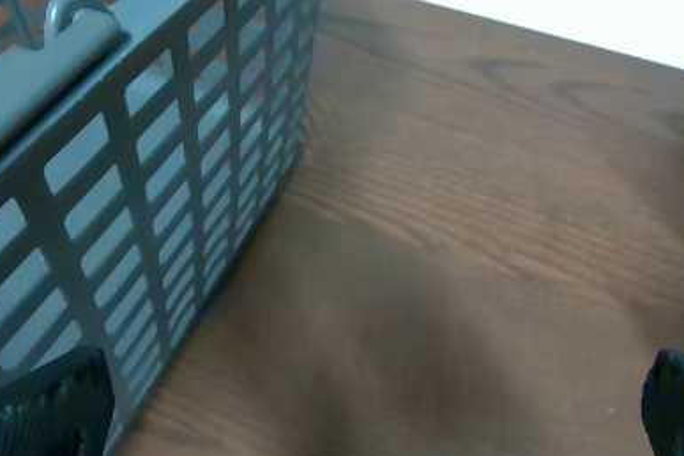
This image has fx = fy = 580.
The gripper tips — how far from the basket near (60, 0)? Use millimeters.
109
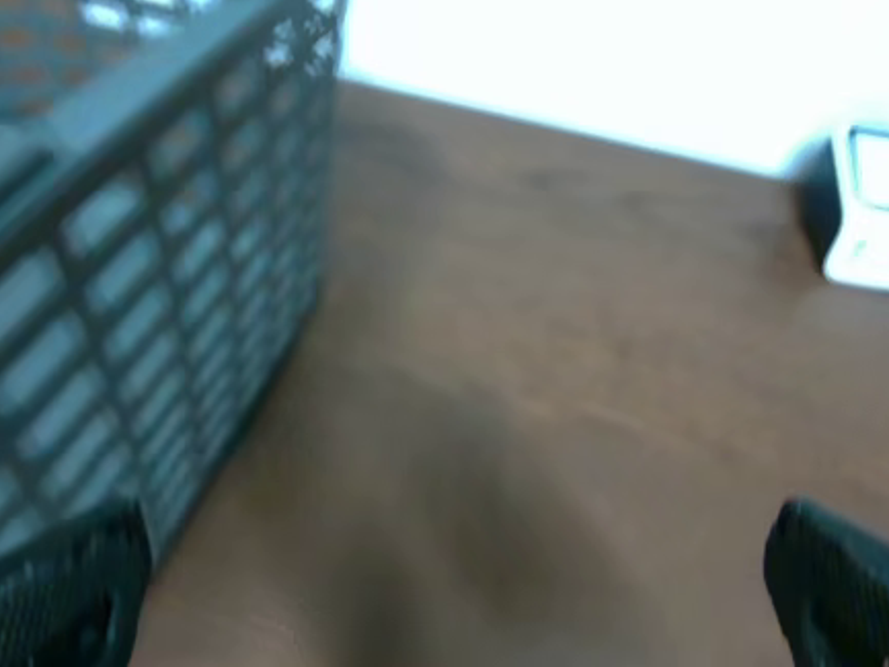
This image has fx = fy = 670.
The gripper tips — how far from the basket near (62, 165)? Use millimeters.
104
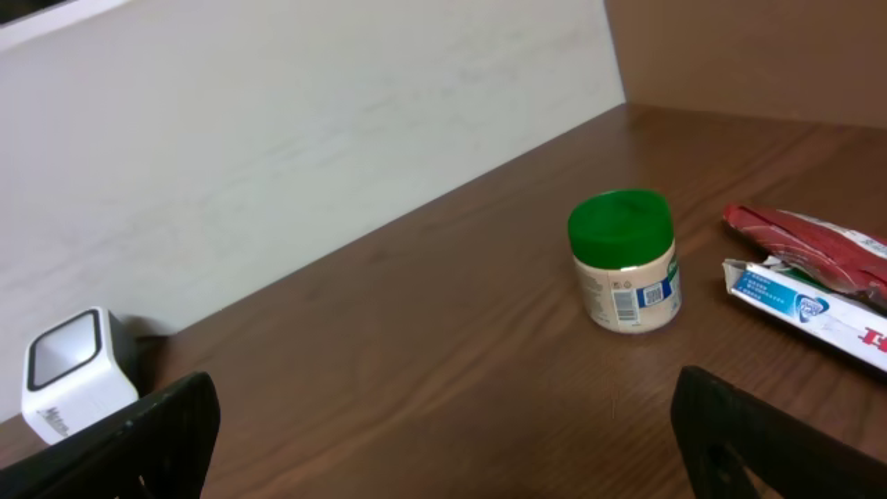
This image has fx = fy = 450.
The gripper tips — how far from the barcode near (624, 297)? Use millimeters.
238
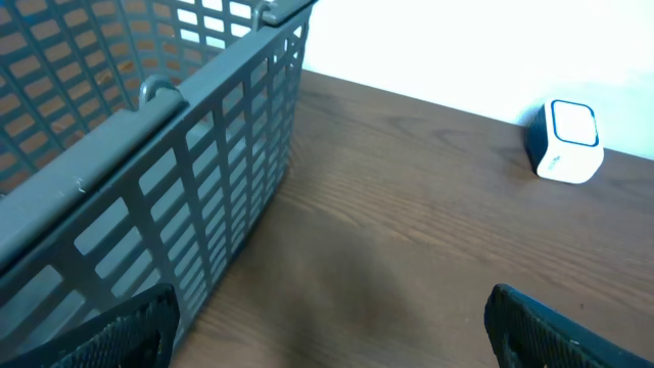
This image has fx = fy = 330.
The gripper tips — how far from the basket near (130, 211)? Use millimeters.
107
